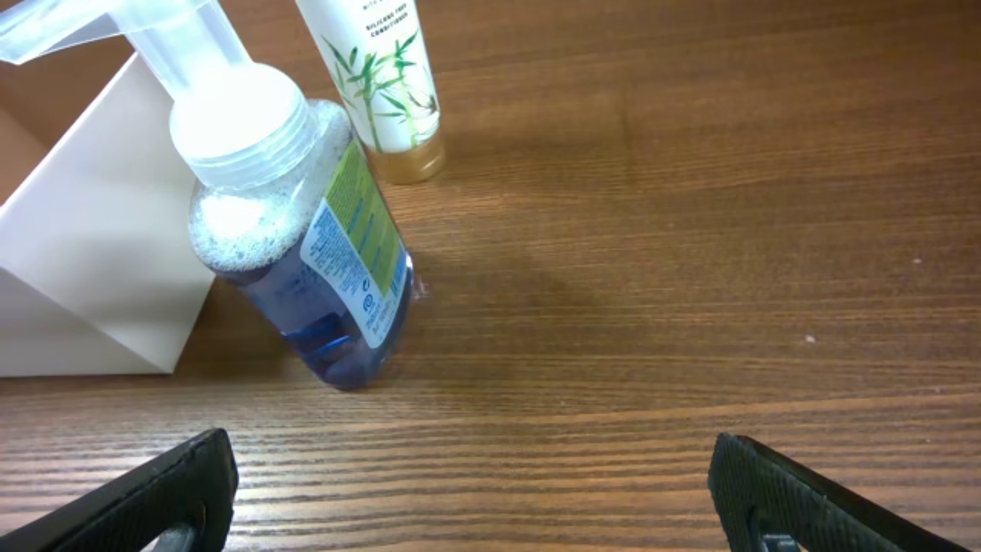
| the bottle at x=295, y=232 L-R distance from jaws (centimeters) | 6.3 to the left |
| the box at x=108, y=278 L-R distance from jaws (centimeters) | 15.7 to the left |
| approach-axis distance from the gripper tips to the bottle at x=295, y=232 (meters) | 0.081 |
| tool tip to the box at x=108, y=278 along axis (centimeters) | 11.1 |
